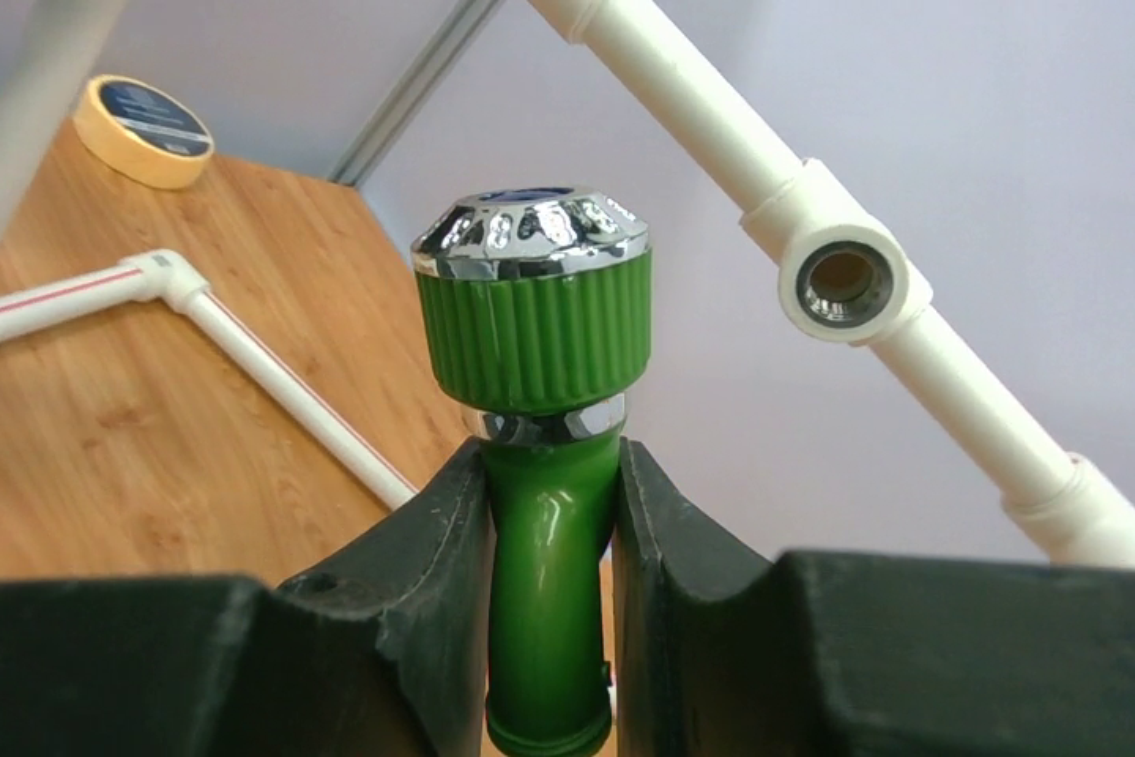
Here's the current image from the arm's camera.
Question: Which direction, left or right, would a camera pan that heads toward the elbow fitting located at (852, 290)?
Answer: right

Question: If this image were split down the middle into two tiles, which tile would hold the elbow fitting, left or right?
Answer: right

